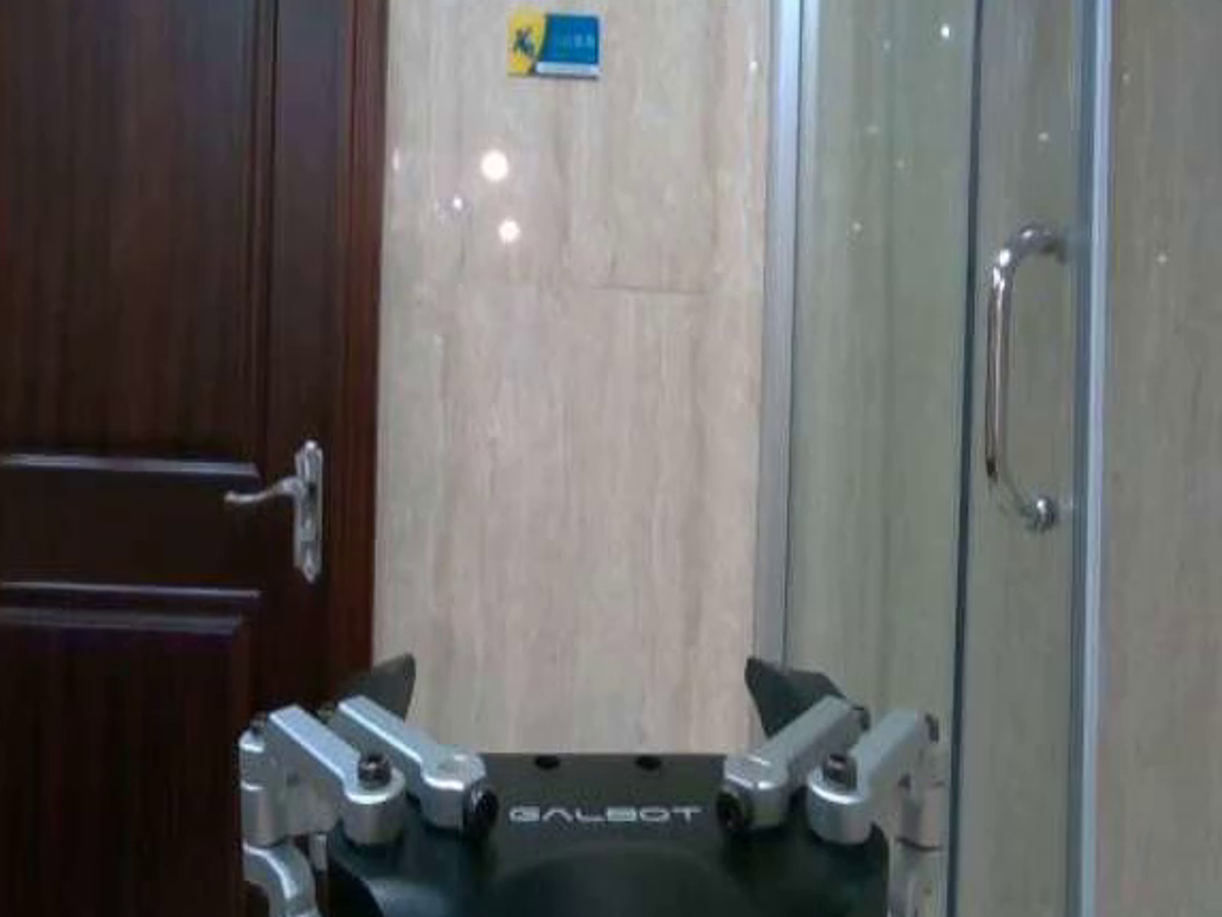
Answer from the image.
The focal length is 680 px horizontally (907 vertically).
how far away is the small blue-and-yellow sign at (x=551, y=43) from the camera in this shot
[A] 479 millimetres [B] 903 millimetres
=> B
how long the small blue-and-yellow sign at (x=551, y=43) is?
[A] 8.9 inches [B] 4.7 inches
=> B
